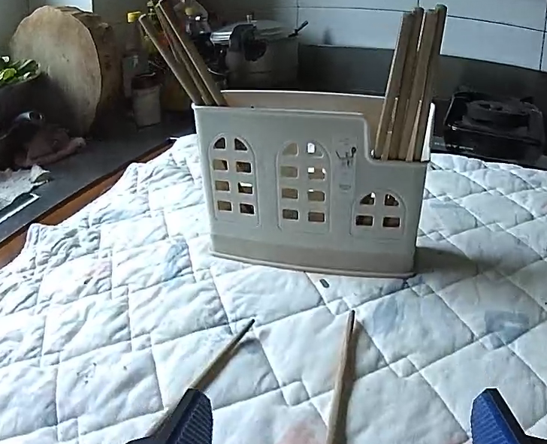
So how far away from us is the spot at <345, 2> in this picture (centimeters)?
113.6 centimeters
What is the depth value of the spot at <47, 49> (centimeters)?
85.1 centimeters
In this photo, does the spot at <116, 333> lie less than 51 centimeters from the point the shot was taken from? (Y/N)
Y
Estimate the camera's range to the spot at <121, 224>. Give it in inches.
20.3 inches
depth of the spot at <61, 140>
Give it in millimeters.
855 millimeters
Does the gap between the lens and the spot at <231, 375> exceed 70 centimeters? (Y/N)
N
